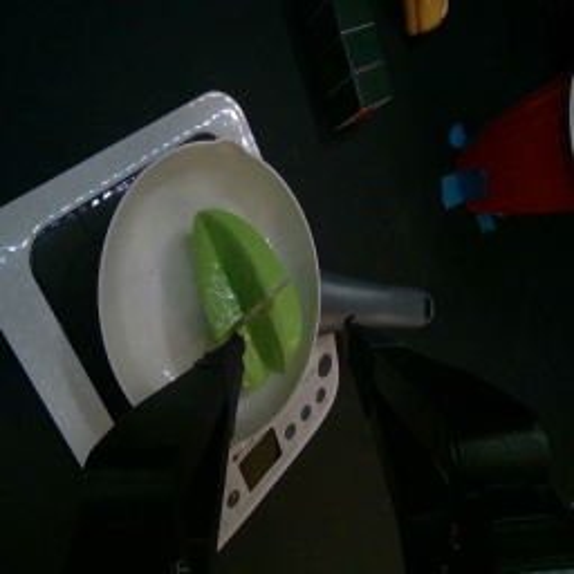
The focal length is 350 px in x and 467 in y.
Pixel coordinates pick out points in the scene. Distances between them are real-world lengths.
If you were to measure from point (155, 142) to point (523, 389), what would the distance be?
42.4 cm

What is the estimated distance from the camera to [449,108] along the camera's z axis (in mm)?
352

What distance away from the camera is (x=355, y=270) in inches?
11.58

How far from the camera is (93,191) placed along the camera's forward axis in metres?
0.19

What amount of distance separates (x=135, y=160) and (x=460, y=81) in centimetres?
33.0

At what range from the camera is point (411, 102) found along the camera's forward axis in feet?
1.08

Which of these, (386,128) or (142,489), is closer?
(142,489)

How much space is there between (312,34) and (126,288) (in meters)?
0.21

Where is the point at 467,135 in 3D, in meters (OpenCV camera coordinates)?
(0.187, -0.121, 0.363)

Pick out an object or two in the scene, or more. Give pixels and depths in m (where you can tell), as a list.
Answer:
- green starfruit slice (247,308)
- white kitchen scale (63,243): 0.180 m
- white bowl (149,281): 0.191 m

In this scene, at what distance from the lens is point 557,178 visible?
28.4 cm

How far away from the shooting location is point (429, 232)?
335mm

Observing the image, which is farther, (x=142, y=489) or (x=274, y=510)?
(x=274, y=510)

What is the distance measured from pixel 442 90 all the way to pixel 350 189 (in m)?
0.14

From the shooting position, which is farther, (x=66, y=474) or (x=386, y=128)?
(x=386, y=128)

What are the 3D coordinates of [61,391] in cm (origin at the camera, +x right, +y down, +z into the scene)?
(-11.2, 3.8, 17.3)

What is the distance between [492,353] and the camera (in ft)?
1.23

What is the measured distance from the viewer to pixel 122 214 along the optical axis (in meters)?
0.17
